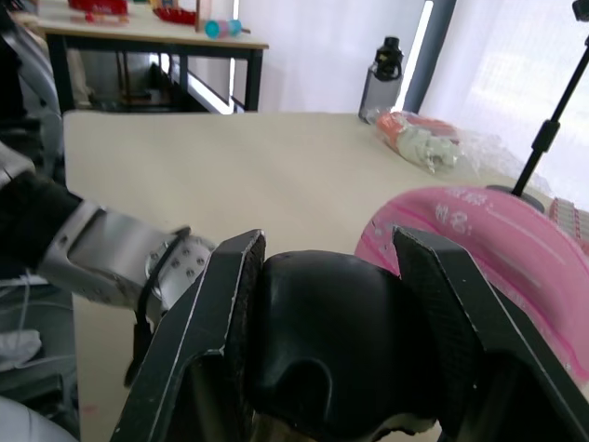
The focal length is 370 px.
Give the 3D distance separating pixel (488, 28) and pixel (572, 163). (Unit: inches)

Approximately 14.8 inches.

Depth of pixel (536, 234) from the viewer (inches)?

Approximately 9.1 inches.

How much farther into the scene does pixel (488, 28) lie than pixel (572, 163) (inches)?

Approximately 5.0 inches.

